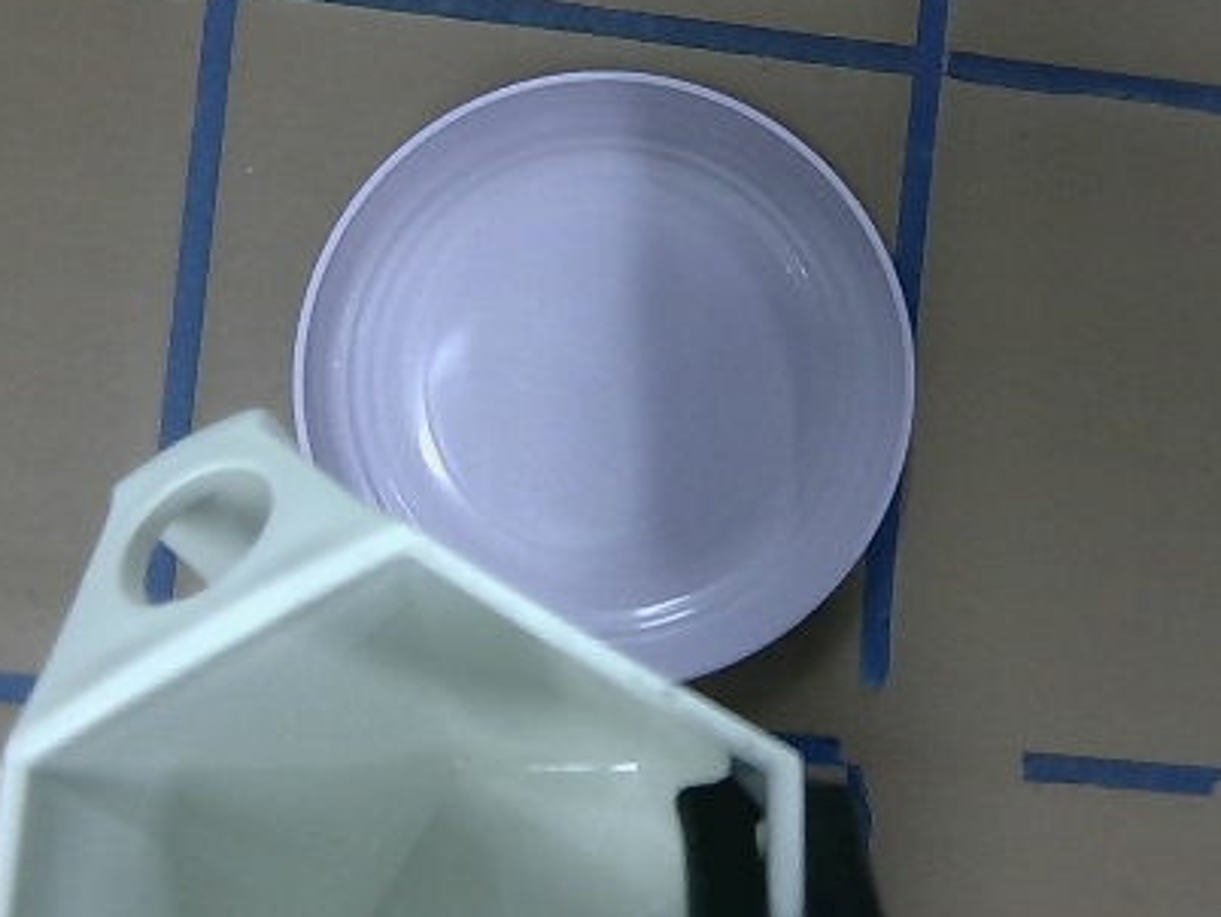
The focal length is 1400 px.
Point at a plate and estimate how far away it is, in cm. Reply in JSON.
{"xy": [599, 344], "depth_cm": 47.2}
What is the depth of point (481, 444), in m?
0.47
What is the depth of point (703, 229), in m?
0.47
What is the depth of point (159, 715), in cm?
16.7
